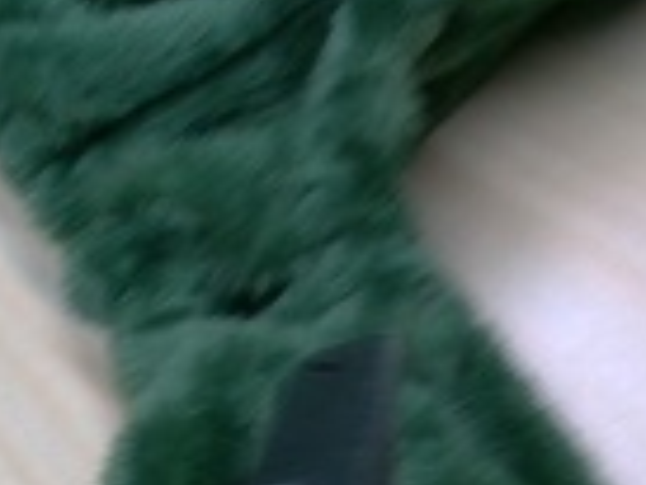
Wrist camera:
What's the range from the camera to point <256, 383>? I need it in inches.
That's 6.4 in.

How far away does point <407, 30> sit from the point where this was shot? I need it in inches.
Its depth is about 7.7 in.

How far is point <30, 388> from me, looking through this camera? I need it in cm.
19.6 cm or so.

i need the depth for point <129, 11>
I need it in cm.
I'd estimate 21.5 cm.

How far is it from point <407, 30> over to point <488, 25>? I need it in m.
roughly 0.023 m

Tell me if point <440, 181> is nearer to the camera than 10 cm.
no

